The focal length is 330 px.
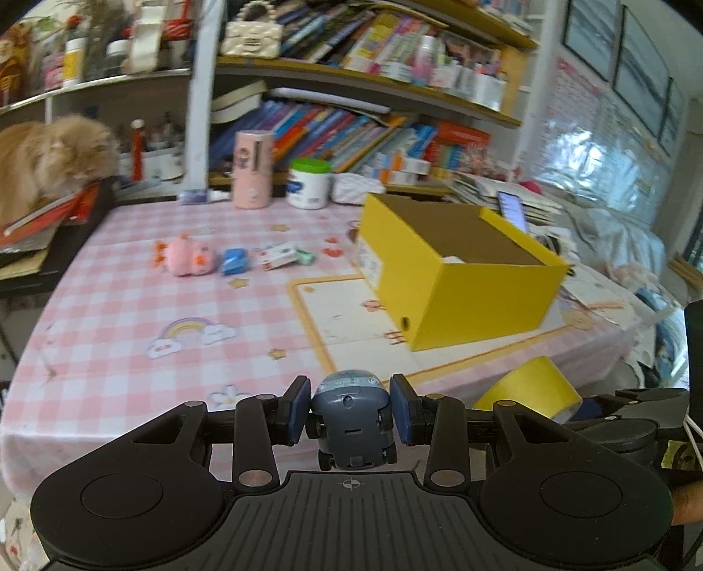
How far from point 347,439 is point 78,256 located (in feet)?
1.871

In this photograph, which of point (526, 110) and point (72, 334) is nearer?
point (72, 334)

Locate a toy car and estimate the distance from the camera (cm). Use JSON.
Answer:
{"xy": [352, 417], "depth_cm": 11.5}

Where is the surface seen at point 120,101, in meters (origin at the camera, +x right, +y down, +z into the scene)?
(-0.691, -0.599, 0.650)

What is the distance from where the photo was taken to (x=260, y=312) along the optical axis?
15.40 inches

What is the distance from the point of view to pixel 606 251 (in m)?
1.477

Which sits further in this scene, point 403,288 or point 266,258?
point 266,258

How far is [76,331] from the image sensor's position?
0.293 metres

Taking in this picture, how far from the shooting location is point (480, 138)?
0.952 metres

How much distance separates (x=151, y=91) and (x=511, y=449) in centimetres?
109.4

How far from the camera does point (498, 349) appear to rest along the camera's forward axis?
0.411m

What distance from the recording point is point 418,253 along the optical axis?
0.354 meters

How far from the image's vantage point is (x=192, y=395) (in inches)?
10.80

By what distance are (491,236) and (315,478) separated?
57.4 centimetres

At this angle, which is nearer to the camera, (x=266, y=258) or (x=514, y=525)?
(x=514, y=525)

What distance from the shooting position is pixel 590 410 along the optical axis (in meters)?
0.190

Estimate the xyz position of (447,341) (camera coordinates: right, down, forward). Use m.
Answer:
(0.116, 0.046, 0.393)

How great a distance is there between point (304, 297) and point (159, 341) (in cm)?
19.5
